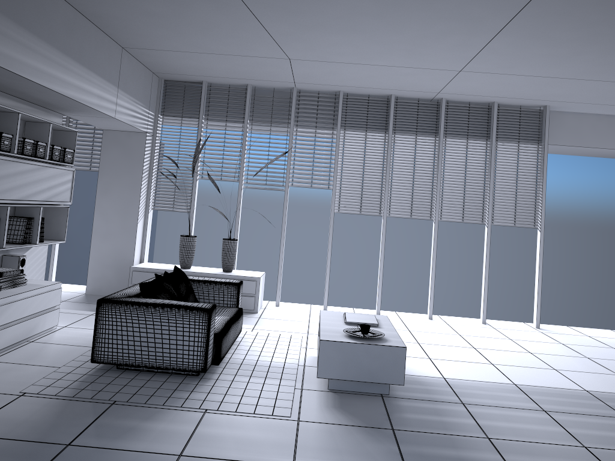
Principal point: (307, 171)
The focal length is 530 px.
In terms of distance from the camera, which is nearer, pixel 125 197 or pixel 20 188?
pixel 20 188

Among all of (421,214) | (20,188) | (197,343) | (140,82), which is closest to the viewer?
(197,343)

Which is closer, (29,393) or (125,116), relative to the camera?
(29,393)

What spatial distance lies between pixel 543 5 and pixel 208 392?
3813mm

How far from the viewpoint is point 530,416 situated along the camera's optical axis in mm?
3785

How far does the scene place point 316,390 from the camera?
3.99m

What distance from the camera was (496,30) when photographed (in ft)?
15.4

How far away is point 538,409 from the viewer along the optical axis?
395 centimetres

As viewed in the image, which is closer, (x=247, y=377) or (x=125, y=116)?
(x=247, y=377)

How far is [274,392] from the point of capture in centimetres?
386

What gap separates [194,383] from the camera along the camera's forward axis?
154 inches

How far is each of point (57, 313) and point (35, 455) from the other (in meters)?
2.67

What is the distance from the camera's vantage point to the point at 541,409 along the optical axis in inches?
156

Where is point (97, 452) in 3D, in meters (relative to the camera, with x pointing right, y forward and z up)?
(-1.10, 2.77, -1.47)

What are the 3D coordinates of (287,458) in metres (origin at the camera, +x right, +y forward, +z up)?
(-0.11, 2.86, -1.55)

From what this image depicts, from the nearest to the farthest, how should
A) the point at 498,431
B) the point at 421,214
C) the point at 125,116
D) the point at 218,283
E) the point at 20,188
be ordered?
the point at 498,431 → the point at 20,188 → the point at 218,283 → the point at 125,116 → the point at 421,214

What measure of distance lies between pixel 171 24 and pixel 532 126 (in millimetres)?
5115

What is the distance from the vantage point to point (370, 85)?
23.0 ft

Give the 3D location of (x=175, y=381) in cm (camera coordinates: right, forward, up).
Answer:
(-98, 393, -156)

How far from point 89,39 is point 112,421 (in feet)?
12.1

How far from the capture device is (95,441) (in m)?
2.89

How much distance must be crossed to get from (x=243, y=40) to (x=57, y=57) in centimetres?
179

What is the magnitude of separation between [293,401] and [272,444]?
70 cm
